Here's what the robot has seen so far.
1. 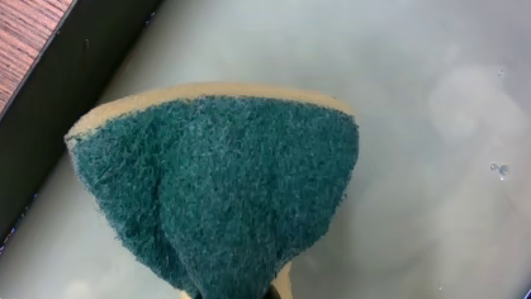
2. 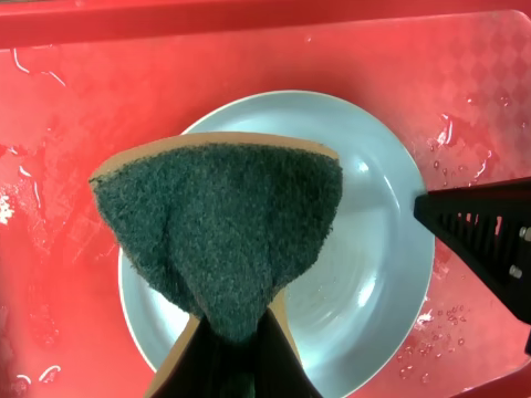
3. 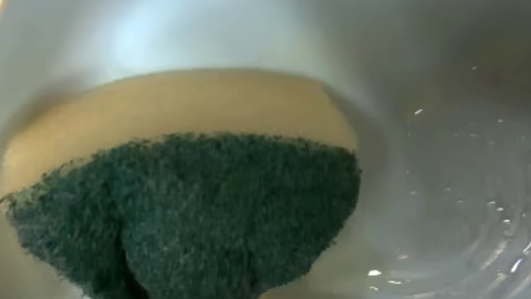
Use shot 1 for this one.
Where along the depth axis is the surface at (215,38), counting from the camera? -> 144 mm.
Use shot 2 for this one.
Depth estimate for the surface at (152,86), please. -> Its depth is about 185 mm.
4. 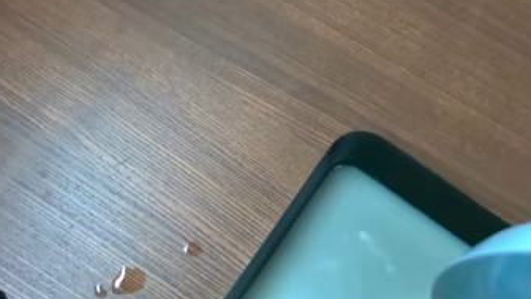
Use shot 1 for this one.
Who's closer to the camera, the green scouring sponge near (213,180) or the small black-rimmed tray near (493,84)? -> It's the green scouring sponge.
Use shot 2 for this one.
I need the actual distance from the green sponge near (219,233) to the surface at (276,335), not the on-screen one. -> They're about 25 mm apart.
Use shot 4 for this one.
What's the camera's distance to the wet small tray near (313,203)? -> It's about 339 mm away.
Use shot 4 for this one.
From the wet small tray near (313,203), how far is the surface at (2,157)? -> I'd say 201 mm.
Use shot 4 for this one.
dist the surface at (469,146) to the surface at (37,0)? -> Looks like 336 mm.
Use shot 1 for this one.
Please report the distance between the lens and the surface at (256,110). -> About 76 mm.
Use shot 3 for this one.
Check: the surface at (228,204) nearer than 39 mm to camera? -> no
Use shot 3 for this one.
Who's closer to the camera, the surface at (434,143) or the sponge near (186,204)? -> Going with the sponge near (186,204).
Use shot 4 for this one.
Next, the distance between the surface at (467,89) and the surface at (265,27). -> roughly 163 mm
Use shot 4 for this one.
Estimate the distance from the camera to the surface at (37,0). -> The camera is 375 mm from the surface at (37,0).
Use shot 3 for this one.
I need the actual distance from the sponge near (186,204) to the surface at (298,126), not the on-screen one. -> Around 23 mm, point to point.
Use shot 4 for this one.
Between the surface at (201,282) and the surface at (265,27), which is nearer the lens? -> The surface at (201,282) is the nearer one.
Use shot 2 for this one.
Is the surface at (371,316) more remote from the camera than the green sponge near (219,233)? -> yes
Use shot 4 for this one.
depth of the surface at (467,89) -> Estimated at 395 mm.
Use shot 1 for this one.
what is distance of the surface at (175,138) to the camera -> Maybe 74 mm.
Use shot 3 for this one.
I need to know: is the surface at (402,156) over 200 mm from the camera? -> no
